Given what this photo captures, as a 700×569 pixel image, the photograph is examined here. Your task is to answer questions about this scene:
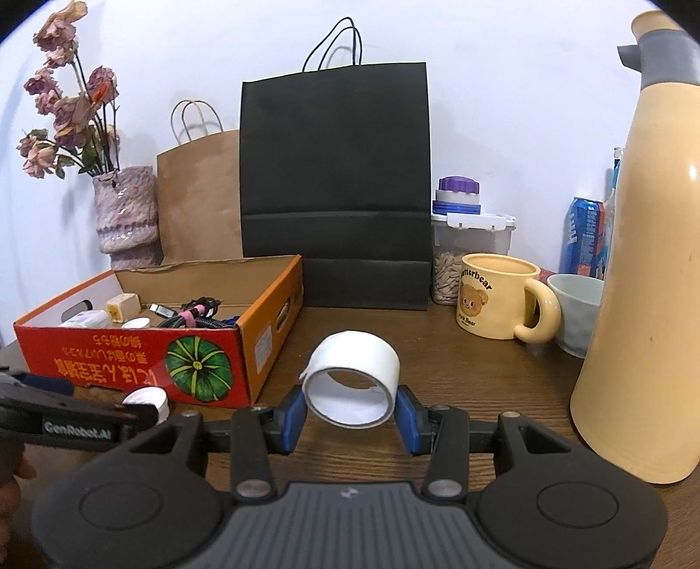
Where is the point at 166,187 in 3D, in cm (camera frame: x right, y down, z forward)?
(-33.3, -23.2, 48.2)

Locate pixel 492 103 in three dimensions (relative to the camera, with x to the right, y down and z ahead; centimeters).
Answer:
(22.3, -33.5, 39.8)

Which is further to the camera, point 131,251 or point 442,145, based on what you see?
point 131,251

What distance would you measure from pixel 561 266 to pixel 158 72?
2.823 ft

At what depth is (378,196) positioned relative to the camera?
0.379 meters

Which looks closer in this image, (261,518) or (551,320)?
(261,518)

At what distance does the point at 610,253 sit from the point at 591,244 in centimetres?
30.9

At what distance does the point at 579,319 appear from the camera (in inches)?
10.37

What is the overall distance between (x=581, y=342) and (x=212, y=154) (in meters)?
0.563

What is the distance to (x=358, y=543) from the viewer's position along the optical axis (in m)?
0.042

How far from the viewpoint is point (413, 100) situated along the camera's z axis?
0.324 meters

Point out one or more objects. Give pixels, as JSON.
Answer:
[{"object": "tape roll", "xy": [352, 379]}]

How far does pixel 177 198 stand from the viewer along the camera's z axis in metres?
0.476

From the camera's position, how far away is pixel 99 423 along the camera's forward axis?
120 millimetres

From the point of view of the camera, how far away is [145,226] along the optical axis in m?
0.483

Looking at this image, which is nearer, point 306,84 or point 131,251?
point 306,84

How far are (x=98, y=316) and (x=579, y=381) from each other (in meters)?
0.513

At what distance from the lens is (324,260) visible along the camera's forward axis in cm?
41.9
